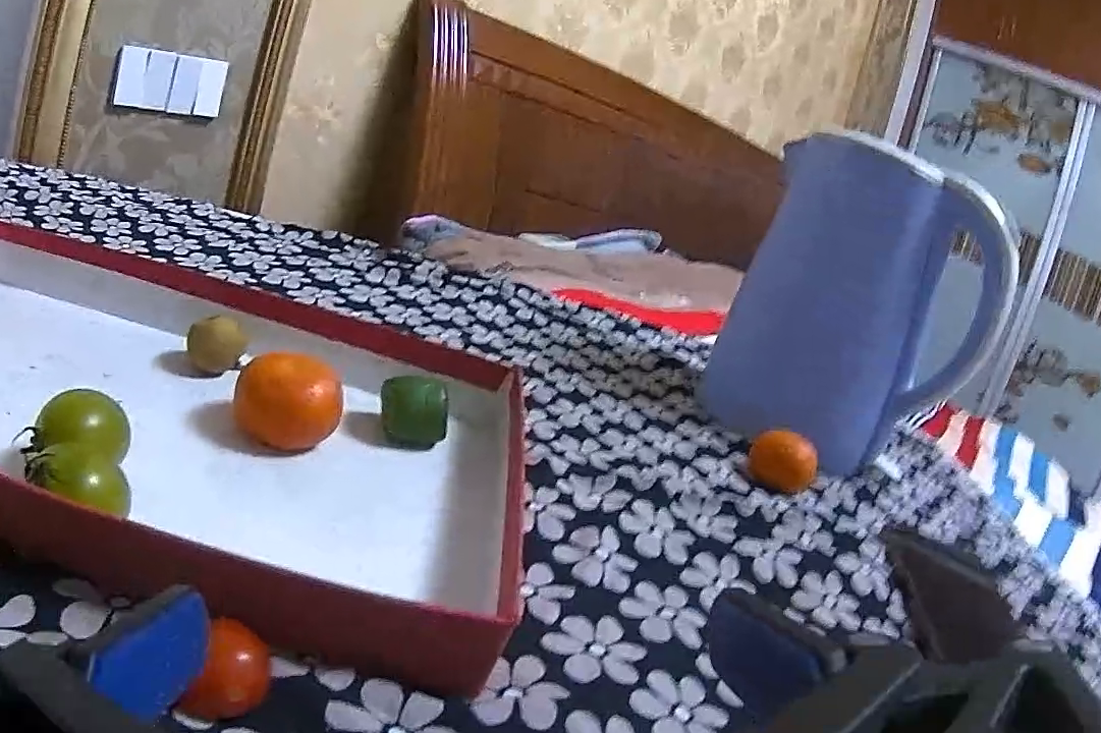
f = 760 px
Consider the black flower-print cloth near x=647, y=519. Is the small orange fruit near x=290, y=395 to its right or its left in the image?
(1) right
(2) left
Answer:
2
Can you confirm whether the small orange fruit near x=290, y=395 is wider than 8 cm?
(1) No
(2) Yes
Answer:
1
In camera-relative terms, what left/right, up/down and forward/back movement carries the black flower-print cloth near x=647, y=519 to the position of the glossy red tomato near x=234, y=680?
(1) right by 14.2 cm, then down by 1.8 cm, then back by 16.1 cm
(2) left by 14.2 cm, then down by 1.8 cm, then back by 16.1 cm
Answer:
2
